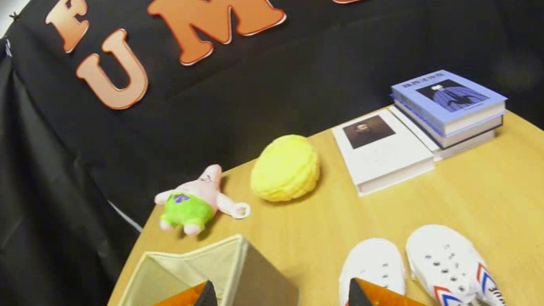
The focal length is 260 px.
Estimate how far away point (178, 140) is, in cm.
87.1
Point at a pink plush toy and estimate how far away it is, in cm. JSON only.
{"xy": [197, 199], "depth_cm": 58.2}
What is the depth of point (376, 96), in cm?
74.2
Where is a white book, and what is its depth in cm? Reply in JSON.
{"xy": [388, 157], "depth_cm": 46.4}
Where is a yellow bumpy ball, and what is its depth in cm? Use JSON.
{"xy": [285, 171], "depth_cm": 49.9}
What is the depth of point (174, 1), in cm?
56.9
